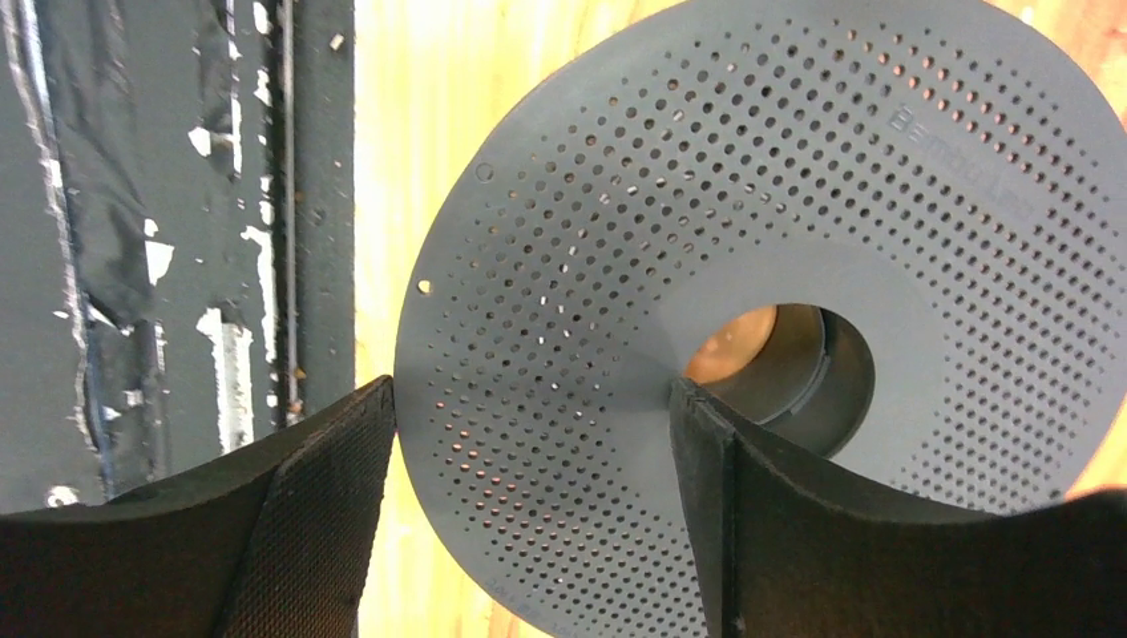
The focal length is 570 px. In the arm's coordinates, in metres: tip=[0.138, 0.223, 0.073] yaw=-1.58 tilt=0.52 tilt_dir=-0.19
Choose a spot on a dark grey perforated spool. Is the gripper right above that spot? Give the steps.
Dark grey perforated spool: at (851, 156)
Going straight down, the gripper lands at: (535, 390)
Offset right in the image ≈ 0.071 m
Offset up in the image ≈ 0.060 m
Image right, in the arm's axes = (cos(yaw), sin(yaw)) = (cos(-1.58), sin(-1.58)) = (-0.009, -1.000)
Image up, in the arm's axes = (-sin(yaw), cos(yaw)) = (1.000, -0.009)
Move = offset right * image right + offset up * image up = 0.071 * (-0.009, -1.000) + 0.060 * (1.000, -0.009) = (0.059, -0.072) m
Goal = tip + move = (0.138, 0.223) + (0.059, -0.072) = (0.197, 0.151) m
Length of the move = sqrt(0.059^2 + (-0.072)^2) = 0.093 m
Lined up (within 0.02 m)? 0.093 >= 0.02, so no
